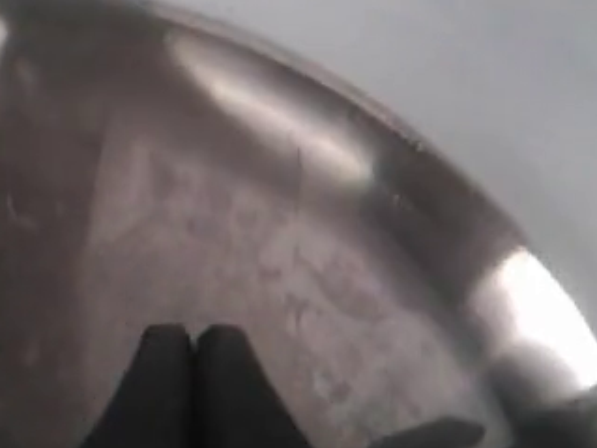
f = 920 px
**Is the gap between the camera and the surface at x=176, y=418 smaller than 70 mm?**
Nope

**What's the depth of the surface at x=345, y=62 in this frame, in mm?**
232 mm

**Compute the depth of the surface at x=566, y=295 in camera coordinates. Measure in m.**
0.227 m

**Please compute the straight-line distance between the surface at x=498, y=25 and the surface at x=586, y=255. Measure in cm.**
7.0 cm

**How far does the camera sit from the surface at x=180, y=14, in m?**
0.192 m

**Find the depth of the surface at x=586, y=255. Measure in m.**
0.254 m

